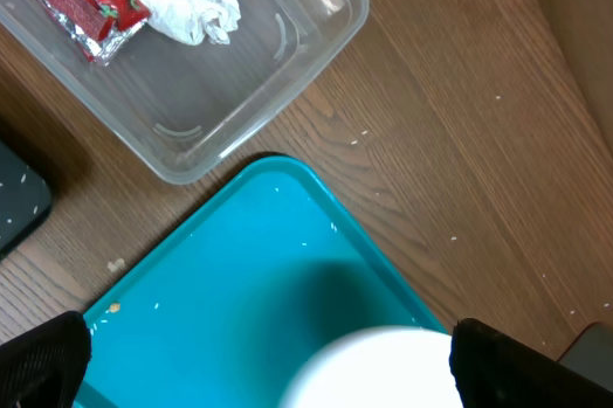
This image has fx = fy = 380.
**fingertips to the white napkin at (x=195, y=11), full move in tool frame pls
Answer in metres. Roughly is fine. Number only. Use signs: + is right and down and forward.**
(-0.06, -0.07, 0.24)

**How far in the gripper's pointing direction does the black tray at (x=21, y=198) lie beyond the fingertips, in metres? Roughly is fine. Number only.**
0.20

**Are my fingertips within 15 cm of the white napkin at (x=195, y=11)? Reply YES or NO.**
NO

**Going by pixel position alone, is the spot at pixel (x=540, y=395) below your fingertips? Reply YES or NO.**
YES

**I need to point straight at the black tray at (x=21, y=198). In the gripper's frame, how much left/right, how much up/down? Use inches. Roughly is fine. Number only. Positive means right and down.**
(-8, 2)

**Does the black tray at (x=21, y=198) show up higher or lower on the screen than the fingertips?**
higher

